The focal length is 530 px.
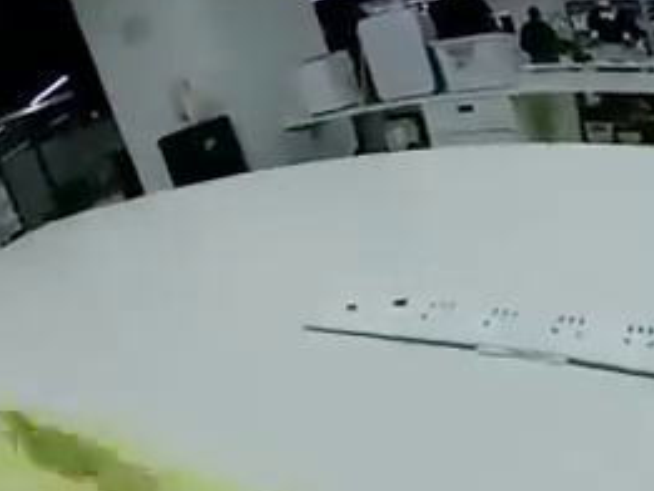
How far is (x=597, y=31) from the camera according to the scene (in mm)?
4580

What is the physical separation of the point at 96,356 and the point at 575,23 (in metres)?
5.900

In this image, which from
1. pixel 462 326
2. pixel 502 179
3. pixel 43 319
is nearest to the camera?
pixel 462 326

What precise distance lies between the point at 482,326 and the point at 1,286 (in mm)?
899

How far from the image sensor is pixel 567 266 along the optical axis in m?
0.357

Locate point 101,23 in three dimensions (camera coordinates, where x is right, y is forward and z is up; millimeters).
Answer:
(-1247, 2818, 1428)

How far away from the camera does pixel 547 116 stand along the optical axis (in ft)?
8.054

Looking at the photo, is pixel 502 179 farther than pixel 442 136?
No

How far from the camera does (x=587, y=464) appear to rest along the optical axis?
7.08 inches

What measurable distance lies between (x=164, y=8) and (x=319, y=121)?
3.427 feet

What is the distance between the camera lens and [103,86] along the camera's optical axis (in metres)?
3.021

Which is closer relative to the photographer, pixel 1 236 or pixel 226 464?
pixel 226 464

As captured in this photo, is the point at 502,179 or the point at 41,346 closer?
the point at 41,346

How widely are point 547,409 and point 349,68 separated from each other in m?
2.499

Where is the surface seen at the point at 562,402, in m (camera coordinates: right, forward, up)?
(0.111, 0.221, -0.064)

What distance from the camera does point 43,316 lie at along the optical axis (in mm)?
568

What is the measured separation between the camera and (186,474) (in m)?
0.218

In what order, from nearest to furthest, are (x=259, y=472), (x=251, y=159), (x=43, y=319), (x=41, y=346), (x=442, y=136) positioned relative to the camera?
(x=259, y=472) < (x=41, y=346) < (x=43, y=319) < (x=442, y=136) < (x=251, y=159)

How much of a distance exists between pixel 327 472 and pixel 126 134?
3194 millimetres

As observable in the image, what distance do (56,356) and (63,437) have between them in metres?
0.174

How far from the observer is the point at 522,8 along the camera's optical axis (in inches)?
219.96

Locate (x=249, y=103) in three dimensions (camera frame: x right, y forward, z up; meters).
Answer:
(-0.374, 2.707, 0.757)

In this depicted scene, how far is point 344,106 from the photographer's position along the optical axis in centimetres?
249.6
